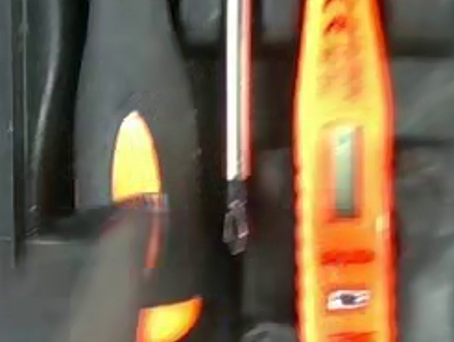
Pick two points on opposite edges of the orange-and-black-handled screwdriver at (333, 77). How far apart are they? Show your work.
Physical size ≈ 1.8 cm
Edges: (298, 78), (389, 76)
Size in the image = √((389 - 298)² + (78 - 76)²) = 91 px
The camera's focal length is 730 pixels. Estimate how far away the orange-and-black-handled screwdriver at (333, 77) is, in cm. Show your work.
Distance = focal length × physical size / size in the image = 730 × 1.8 / 91 = 14.4 cm
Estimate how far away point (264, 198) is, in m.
0.151
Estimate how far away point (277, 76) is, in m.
0.153
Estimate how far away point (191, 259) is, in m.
0.143
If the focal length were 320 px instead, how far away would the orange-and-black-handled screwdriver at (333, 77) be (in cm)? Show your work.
Distance = focal length × physical size / size in the image = 320 × 1.8 / 91 = 6.3 cm
